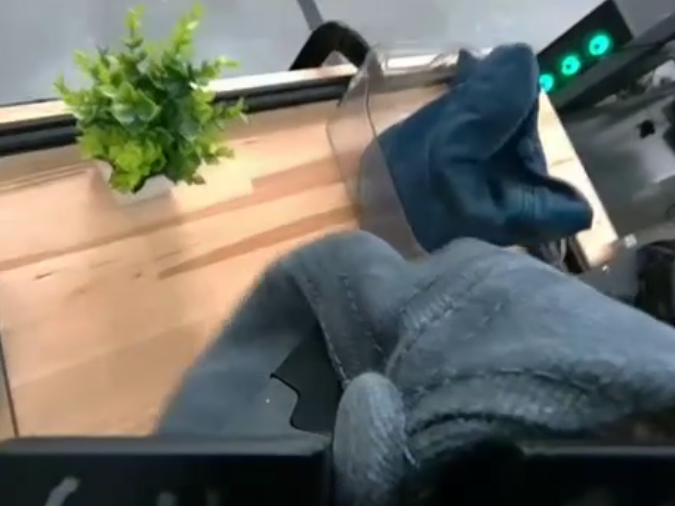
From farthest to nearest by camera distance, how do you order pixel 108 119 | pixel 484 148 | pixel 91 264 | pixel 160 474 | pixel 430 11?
1. pixel 430 11
2. pixel 484 148
3. pixel 91 264
4. pixel 108 119
5. pixel 160 474

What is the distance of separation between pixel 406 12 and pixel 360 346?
87.43 inches

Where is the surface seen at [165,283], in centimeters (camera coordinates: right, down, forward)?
(-15.3, 2.7, 41.3)

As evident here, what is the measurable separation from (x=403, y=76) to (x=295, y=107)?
0.399 feet

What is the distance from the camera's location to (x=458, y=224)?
45.9 cm

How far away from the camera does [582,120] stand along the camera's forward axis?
2.149m

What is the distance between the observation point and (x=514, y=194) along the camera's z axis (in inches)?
18.11

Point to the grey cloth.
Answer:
(495, 375)

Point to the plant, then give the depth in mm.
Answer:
(147, 98), 297 mm

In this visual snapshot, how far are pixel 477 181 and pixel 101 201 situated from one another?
13.48 inches

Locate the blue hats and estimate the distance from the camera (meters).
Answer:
(471,151), 0.449 meters

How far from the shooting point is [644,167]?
7.515ft

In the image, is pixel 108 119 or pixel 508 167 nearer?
pixel 108 119

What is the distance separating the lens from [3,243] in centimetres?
36.1

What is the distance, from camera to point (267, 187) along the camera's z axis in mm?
491

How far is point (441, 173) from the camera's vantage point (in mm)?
451

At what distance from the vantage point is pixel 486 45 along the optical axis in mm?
2228

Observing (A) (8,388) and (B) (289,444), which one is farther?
(A) (8,388)

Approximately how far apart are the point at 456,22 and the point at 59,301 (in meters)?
2.233

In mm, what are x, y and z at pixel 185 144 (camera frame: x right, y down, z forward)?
(-106, -76, 327)
